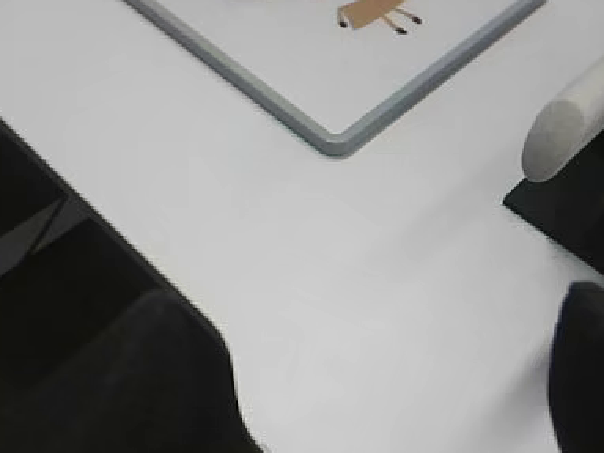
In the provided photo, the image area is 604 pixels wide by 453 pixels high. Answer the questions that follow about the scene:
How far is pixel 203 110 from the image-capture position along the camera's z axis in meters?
0.463

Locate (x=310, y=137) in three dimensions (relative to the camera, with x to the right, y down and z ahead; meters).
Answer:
(0.005, -0.051, 0.444)

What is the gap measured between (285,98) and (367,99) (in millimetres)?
49

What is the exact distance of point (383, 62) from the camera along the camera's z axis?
1.564 feet

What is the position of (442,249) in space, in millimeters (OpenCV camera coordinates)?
(75, 12, 406)

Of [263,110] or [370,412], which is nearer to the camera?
[370,412]

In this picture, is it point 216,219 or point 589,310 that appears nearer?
point 589,310

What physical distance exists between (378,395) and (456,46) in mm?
237

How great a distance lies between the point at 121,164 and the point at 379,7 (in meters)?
0.198

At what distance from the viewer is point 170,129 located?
1.493 feet

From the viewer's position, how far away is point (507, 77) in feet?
1.570

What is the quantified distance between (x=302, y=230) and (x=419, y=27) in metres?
0.172

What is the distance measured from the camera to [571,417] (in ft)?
0.350

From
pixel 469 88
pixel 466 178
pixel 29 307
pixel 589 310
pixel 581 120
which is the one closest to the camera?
pixel 589 310

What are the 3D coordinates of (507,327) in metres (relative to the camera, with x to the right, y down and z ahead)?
(0.102, 0.051, 0.380)

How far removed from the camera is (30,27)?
50.4cm

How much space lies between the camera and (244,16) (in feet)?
1.643

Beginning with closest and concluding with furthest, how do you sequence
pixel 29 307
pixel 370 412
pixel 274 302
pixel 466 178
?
pixel 370 412 < pixel 274 302 < pixel 466 178 < pixel 29 307

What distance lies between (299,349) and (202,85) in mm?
185

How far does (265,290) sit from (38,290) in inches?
35.34

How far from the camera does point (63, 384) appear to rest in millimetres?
92

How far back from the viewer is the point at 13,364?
115.1 cm

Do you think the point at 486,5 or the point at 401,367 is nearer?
the point at 401,367
